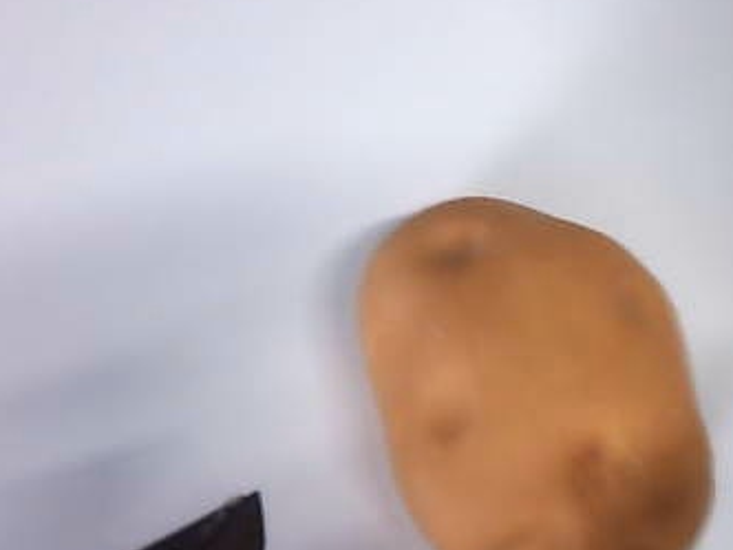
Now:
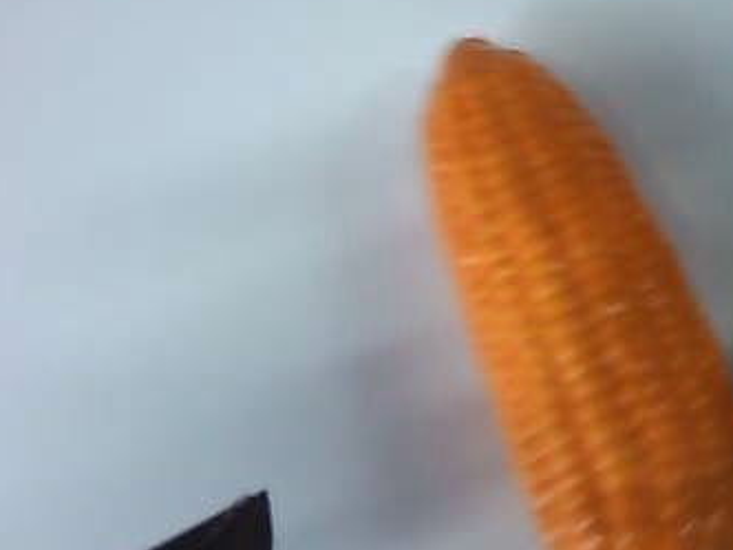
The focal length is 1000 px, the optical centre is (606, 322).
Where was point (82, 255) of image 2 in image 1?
out of view
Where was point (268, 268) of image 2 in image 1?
out of view
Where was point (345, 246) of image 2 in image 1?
out of view
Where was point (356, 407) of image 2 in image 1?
out of view
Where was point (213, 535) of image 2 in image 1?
on the gripper
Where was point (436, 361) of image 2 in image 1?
out of view
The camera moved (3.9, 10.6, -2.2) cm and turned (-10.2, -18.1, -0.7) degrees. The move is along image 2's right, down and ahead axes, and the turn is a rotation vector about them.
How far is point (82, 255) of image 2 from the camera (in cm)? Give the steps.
Same point in image 1: out of view, so can't triangulate
Estimated depth ~ 25.1 cm
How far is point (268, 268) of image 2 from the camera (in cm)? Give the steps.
Same point in image 1: out of view, so can't triangulate
Estimated depth ~ 25.0 cm
